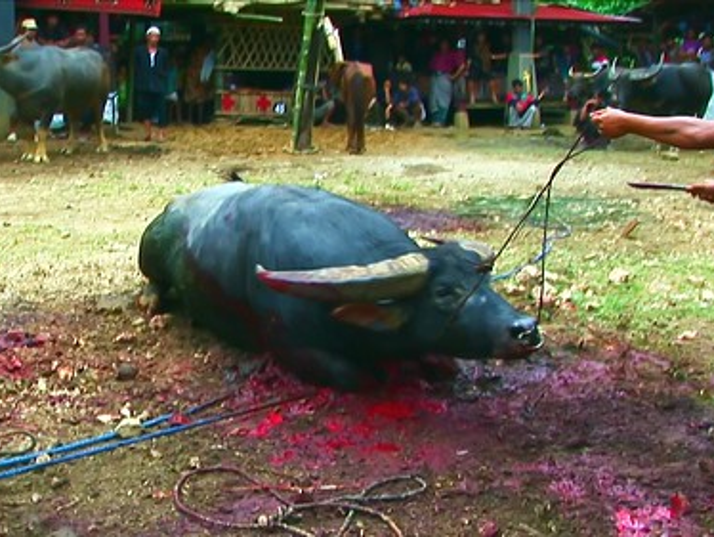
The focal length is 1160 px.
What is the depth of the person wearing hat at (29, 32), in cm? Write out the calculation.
Edge pixels: (29, 17), (29, 45)
True size ≈ 36.2 cm
Size in pixels = 45 − 17 = 28 px
Distance = focal length × true size / size in pixels = 1160 × 36.2 / 28 = 1499.7 cm
